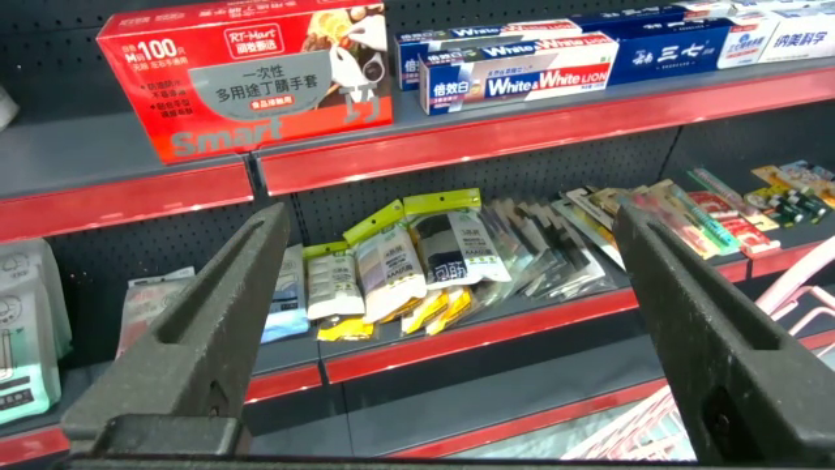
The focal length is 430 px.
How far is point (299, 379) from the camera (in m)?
0.73
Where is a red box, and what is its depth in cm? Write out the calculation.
Pixel: (248, 76)
Edge pixels: (125, 90), (387, 59)
Apparent size = √((387 - 125)² + (90 - 59)²) = 264 px
Actual size ≈ 23.3 cm
Depth = focal length · actual size / apparent size = 430 · 23.3 / 264 = 38.0 cm
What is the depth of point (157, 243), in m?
0.84
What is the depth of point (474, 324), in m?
0.75
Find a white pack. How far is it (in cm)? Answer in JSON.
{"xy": [151, 294], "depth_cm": 79.3}
